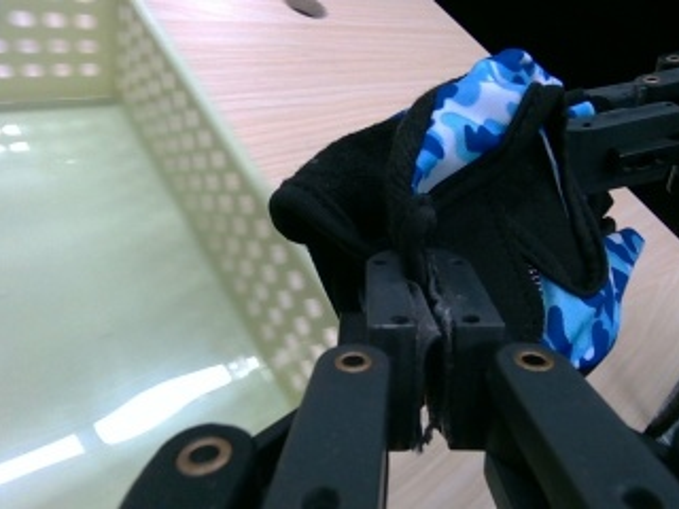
closer to camera (the fabric at 501,211 vs the spot at 646,88): the fabric at 501,211
measured depth of the spot at 177,327: 244 mm
foreground pick, the spot at 228,102 vs the spot at 147,227: the spot at 147,227
the spot at 79,384 farther than the spot at 370,297 by: 133 mm
